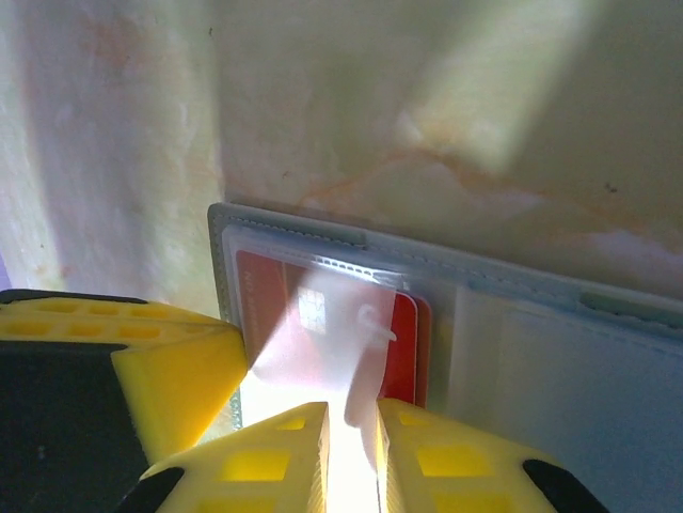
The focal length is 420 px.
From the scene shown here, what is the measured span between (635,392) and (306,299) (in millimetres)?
66

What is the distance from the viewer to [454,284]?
7.8cm

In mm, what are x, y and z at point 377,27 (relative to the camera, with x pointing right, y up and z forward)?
(6, 43, 77)

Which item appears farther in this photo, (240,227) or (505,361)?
(240,227)

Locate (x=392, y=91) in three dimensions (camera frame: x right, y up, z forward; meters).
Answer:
(0.009, 0.031, 0.079)

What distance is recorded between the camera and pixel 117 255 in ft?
0.658

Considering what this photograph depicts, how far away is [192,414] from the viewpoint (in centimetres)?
10.7

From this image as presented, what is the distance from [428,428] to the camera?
75mm

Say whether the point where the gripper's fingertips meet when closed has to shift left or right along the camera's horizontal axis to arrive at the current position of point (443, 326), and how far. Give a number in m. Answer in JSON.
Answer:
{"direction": "right", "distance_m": 0.018}

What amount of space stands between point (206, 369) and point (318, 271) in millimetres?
44

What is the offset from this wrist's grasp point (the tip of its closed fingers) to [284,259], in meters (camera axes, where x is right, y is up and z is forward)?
(-0.016, 0.036, 0.009)

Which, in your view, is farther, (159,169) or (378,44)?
(159,169)

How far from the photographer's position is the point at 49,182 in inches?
9.51

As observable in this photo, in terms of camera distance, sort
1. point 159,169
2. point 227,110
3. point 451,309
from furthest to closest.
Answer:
point 159,169 → point 227,110 → point 451,309

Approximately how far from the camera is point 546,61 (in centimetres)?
6.1

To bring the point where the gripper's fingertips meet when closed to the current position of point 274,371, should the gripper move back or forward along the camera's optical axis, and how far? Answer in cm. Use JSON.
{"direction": "forward", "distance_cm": 2.6}

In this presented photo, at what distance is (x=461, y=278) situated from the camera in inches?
3.04

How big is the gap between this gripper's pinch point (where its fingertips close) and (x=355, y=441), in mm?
17

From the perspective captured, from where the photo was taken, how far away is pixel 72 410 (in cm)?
8.9

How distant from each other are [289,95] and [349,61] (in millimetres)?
19

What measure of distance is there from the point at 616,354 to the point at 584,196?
0.080ft

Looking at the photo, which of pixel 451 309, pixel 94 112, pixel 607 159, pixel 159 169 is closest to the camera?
pixel 607 159

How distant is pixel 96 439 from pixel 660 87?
12.1cm

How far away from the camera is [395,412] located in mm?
82

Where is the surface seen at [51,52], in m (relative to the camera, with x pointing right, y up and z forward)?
(-0.132, 0.092, 0.185)

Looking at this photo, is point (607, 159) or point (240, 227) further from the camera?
point (240, 227)

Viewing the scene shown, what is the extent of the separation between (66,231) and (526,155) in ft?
0.874
